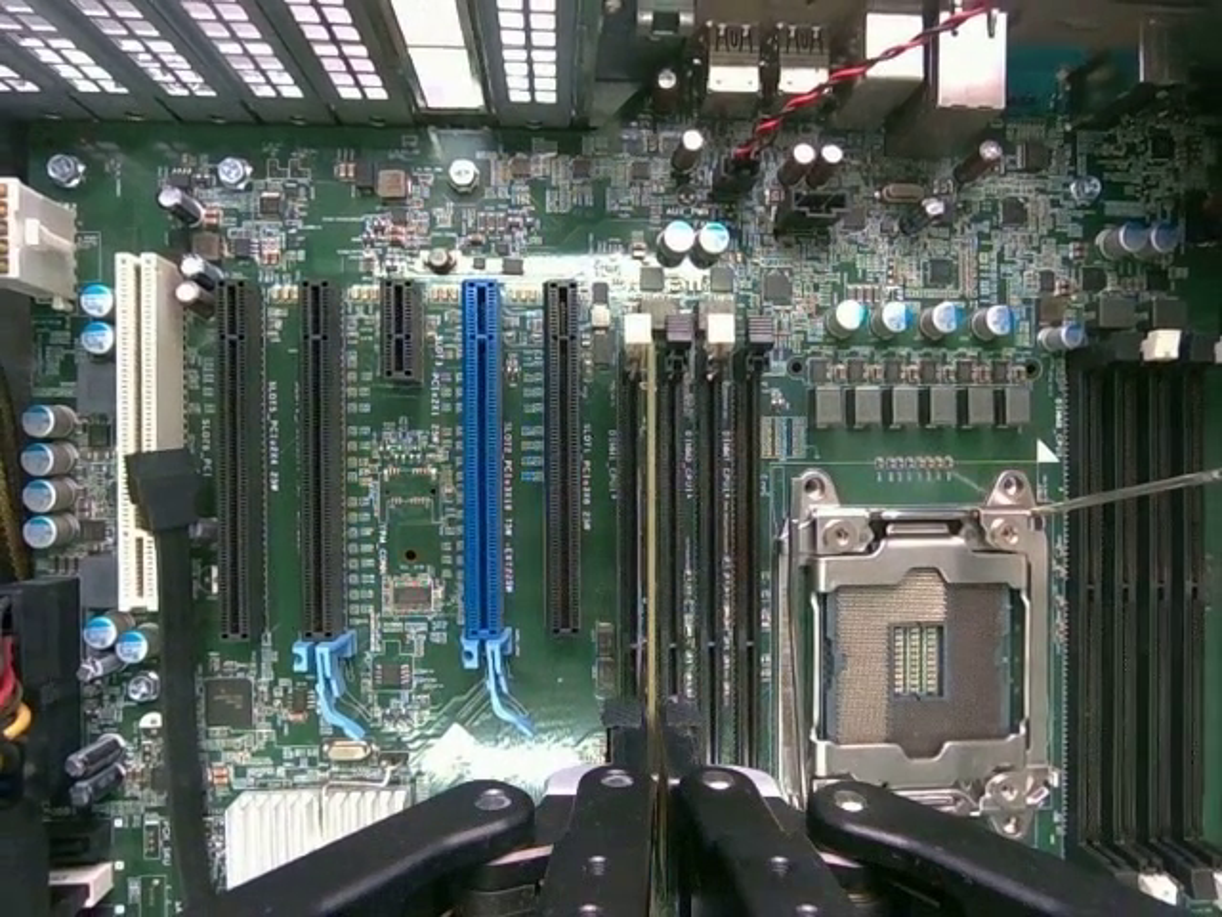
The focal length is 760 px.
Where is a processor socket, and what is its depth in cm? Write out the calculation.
Position in the image: (913, 610)
Endpoints: (779, 653), (1049, 653)
Apparent span = 1049 - 779 = 270 px
Real span ≈ 7.5 cm
Distance = focal length * real span / apparent span = 760 * 7.5 / 270 = 21.1 cm
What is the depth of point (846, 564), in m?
0.20
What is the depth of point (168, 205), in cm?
18.1
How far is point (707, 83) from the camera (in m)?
0.19
